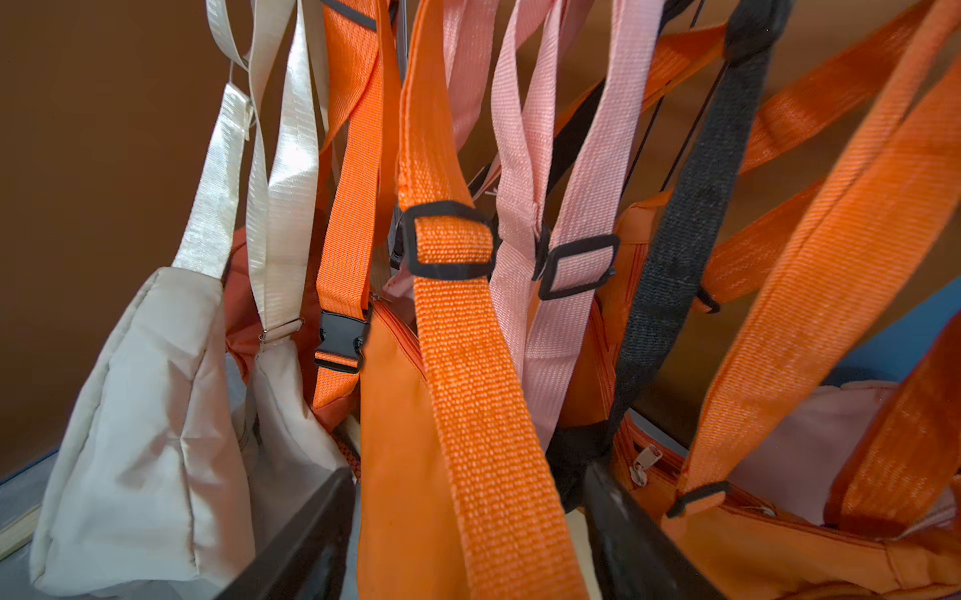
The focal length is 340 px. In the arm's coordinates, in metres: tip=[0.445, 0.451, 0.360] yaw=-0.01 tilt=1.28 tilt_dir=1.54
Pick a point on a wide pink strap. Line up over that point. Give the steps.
Wide pink strap: at (592, 196)
Going straight down, the gripper lands at: (472, 485)
Offset right in the image ≈ 0.050 m
Offset up in the image ≈ 0.101 m
Image right, in the arm's axes = (cos(yaw), sin(yaw)) = (cos(-0.01), sin(-0.01)) = (1.000, -0.010)
Image up, in the arm's axes = (-sin(yaw), cos(yaw)) = (0.010, 1.000)
Move = offset right × image right + offset up × image up = 0.050 × (1.000, -0.010) + 0.101 × (0.010, 1.000) = (0.051, 0.101) m
New position = tip + move = (0.445, 0.451) + (0.051, 0.101) = (0.496, 0.552) m
Length of the move = √(0.051² + 0.101²) = 0.113 m
Lined up before moving (within 0.02 m)? 0.113 ≥ 0.02, so no
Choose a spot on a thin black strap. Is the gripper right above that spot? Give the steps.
Thin black strap: at (685, 236)
Going straight down, the gripper lands at: (472, 485)
Offset right in the image ≈ 0.089 m
Offset up in the image ≈ 0.087 m
Image right, in the arm's axes = (cos(yaw), sin(yaw)) = (cos(-0.01), sin(-0.01)) = (1.000, -0.010)
Image up, in the arm's axes = (-sin(yaw), cos(yaw)) = (0.010, 1.000)
Move = offset right × image right + offset up × image up = 0.089 × (1.000, -0.010) + 0.087 × (0.010, 1.000) = (0.090, 0.086) m
New position = tip + move = (0.445, 0.451) + (0.090, 0.086) = (0.535, 0.537) m
Length of the move = √(0.090² + 0.086²) = 0.124 m
Lined up (within 0.02 m)? 0.124 ≥ 0.02, so no
